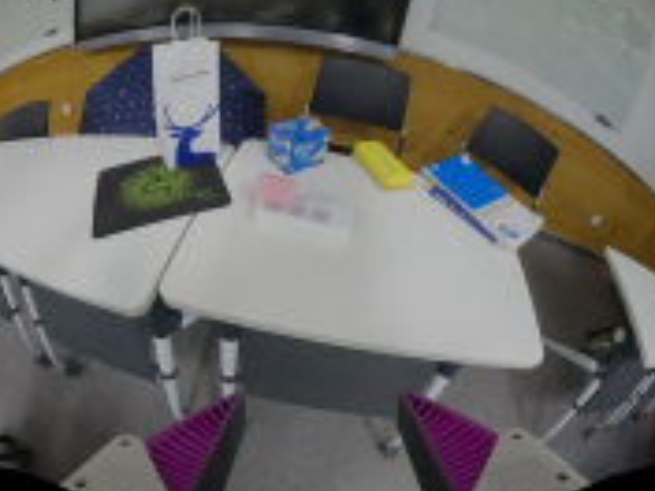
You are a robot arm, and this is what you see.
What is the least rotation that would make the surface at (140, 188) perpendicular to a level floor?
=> about 89 deg
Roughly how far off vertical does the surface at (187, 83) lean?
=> about 5 deg
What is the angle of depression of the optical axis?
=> about 46 deg
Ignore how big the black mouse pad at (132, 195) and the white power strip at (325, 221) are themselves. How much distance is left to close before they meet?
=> about 2.8 in
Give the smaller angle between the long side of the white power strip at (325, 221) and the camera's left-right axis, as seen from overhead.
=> about 1 deg
